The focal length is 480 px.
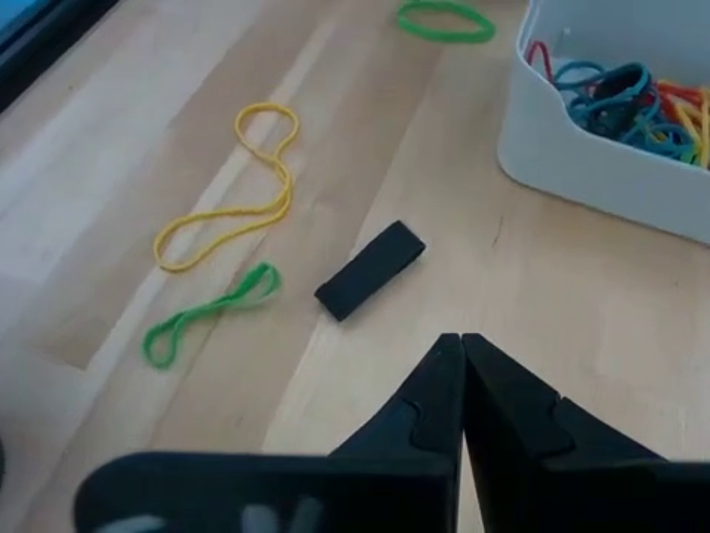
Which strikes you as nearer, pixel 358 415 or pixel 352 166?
pixel 358 415

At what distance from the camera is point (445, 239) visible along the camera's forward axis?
26.6 cm

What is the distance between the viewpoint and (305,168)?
0.292 m

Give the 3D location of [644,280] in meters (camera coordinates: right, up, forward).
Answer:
(0.161, -0.008, 0.251)

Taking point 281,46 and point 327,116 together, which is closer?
point 327,116

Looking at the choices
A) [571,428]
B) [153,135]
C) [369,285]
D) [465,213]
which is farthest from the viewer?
[153,135]

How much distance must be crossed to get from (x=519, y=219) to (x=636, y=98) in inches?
3.90

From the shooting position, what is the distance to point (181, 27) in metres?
0.355

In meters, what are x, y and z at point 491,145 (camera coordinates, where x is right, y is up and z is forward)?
(0.087, 0.077, 0.299)

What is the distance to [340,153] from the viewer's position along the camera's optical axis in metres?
0.297

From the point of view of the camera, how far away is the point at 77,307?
0.827 feet

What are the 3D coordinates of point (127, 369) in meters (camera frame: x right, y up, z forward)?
(-0.107, -0.049, 0.236)

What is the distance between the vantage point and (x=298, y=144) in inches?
11.86

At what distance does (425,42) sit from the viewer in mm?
347

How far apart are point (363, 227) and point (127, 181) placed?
13.9 centimetres

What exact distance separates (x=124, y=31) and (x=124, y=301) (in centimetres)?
21.3

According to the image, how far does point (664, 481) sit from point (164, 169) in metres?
0.302

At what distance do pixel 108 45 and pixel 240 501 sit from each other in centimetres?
38.7

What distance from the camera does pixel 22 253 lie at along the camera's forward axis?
0.878 feet

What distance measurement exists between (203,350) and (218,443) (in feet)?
0.149

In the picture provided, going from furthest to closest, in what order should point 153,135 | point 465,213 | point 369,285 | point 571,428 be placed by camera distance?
point 153,135 > point 465,213 > point 369,285 > point 571,428

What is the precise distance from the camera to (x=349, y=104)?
317 millimetres
